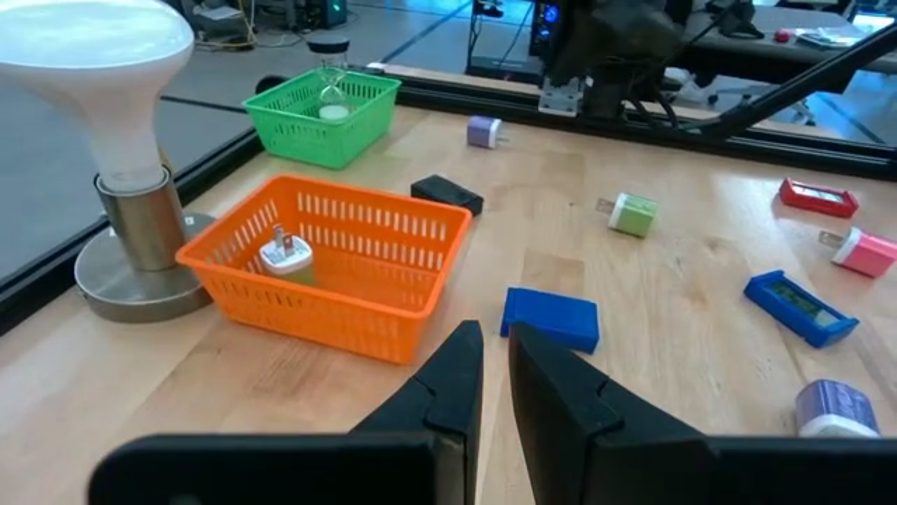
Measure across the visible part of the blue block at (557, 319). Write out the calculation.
Physical span ≈ 6.3 cm
Opposite edges: (503, 309), (599, 328)
Span in the image = √((599 − 503)² + (328 − 309)²) = 98 px
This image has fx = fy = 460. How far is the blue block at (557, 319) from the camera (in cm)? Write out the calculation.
Distance = focal length × physical span / span in the image = 460 × 6.3 / 98 = 29.6 cm
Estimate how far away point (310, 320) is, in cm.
26.5
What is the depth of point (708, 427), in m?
0.257
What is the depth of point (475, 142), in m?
0.532
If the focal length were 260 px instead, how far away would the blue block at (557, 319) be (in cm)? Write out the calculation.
Distance = focal length × physical span / span in the image = 260 × 6.3 / 98 = 16.7 cm
